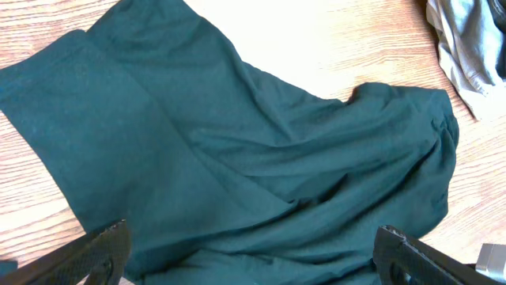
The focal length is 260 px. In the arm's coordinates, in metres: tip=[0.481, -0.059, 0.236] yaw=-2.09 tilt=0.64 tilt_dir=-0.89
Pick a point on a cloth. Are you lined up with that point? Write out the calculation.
Cloth: at (255, 174)
Spot straight below the gripper: (204, 193)
Error right in the picture ≈ 0.068 m
Error up in the picture ≈ 0.025 m
Picture right, in the arm's axes = (cos(yaw), sin(yaw)) = (cos(-2.09), sin(-2.09)) = (-0.496, -0.868)
Picture up, in the arm's axes = (-sin(yaw), cos(yaw)) = (0.868, -0.496)
Move = error right * picture right + error up * picture up = 0.068 * (-0.496, -0.868) + 0.025 * (0.868, -0.496) = (-0.012, -0.071) m
Target = tip + move = (0.481, -0.059) + (-0.012, -0.071) = (0.469, -0.130) m
Distance to move = sqrt((-0.012)^2 + (-0.071)^2) = 0.072 m
Lined up (within 0.02 m)? 0.072 >= 0.02, so no
